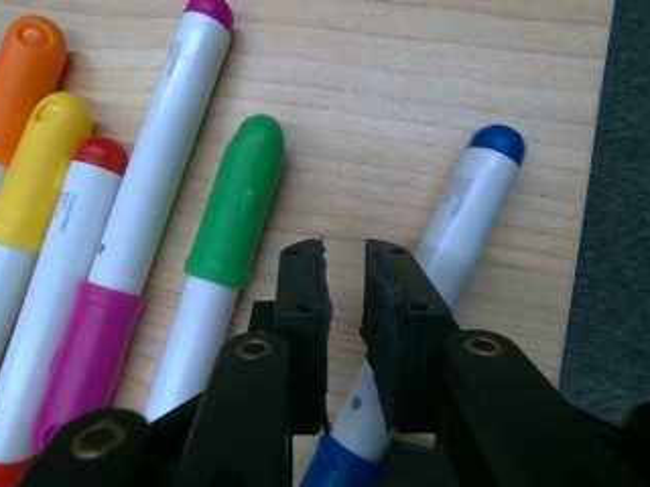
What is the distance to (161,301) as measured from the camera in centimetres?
12.7

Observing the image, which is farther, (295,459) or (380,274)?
(295,459)

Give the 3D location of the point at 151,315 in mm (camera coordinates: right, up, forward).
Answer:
(-51, -21, 127)

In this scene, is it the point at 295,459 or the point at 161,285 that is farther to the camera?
the point at 161,285

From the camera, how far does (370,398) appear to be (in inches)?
3.66

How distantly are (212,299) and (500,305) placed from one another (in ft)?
0.252

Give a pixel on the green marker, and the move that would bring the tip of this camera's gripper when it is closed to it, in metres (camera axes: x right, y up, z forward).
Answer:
(236,207), offset (-0.026, 0.016, 0.001)

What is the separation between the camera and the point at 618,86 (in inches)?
30.52

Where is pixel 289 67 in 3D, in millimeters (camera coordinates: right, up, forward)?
(-11, 54, 135)

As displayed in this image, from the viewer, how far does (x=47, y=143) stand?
121mm

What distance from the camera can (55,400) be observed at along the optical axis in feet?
0.362

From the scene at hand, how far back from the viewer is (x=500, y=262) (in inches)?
4.84

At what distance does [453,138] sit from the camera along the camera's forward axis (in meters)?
0.129

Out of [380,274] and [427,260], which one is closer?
[380,274]

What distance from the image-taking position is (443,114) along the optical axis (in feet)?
0.426

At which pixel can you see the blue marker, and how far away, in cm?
(468, 218), 11.5 cm

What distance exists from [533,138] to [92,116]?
0.134 m

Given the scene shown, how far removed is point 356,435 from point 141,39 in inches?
5.31

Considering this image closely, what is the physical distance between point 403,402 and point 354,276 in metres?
0.054
